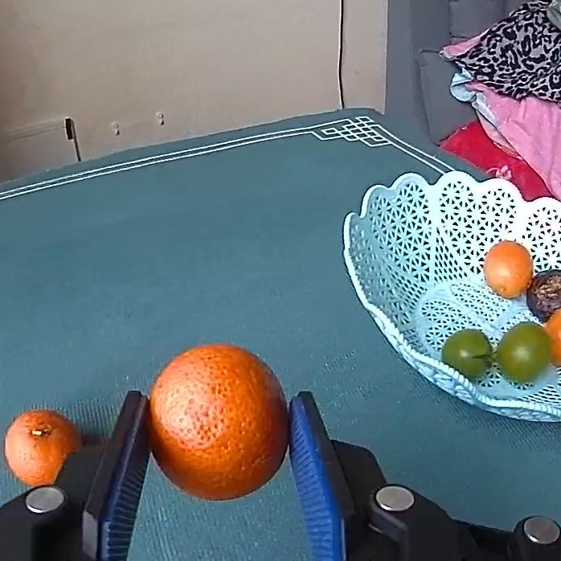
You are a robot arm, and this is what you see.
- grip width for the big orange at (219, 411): 3.2 cm
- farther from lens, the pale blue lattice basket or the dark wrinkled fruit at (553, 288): the pale blue lattice basket
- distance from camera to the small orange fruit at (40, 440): 21.3 cm
